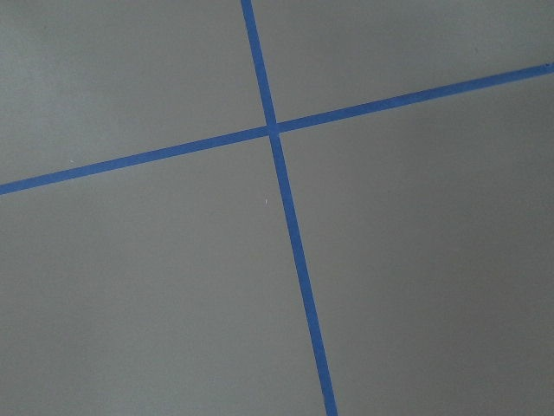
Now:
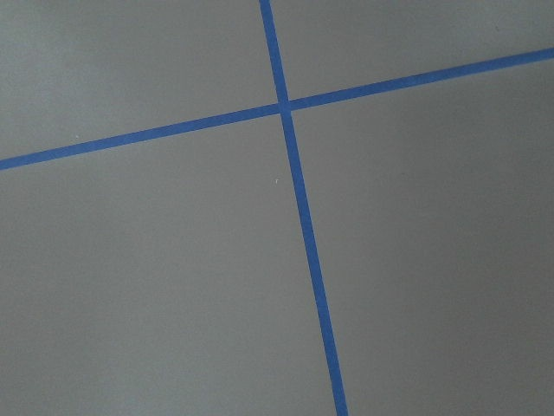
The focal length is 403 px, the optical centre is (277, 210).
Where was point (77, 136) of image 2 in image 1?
[72, 161]
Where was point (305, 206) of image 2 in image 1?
[295, 225]
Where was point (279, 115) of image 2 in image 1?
[267, 137]
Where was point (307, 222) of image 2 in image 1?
[297, 240]
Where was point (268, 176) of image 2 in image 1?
[259, 196]
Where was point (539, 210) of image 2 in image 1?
[522, 224]
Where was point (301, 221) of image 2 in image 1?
[291, 240]
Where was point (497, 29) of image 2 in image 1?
[476, 50]
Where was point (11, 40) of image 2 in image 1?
[7, 69]
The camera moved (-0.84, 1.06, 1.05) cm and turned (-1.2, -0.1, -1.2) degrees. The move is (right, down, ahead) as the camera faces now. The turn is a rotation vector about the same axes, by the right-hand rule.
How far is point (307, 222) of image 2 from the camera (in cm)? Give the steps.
In image 1: (297, 240)
Lens distortion: small
Without the rotation = (297, 240) rotated by (1.2, 0.1, 1.2) degrees = (297, 232)
Shift in x = 297 − 307 = -10 px
Pixels from centre = 297 − 277 = 20 px
Depth = (focal length × move right − pixels from centre × move ahead) / shift = (403 × (-0.84) − 20 × 1.05) / (-10) = (-338.52 − 21) / (-10) = -359.52 / (-10) = 36.0 cm
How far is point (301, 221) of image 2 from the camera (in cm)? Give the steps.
In image 1: (291, 240)
Lens distortion: small
Without the rotation = (291, 240) rotated by (1.2, 0.1, 1.2) degrees = (291, 232)
Shift in y = 232 − 221 = 11 px
Pixels from centre = 232 − 210 = 22 px
Depth = (focal length × move down − pixels from centre × move ahead) / shift = (403 × 1.06 − 22 × 1.05) / 11 = (427.18 − 23.1) / 11 = 404.08 / 11 = 36.7 cm
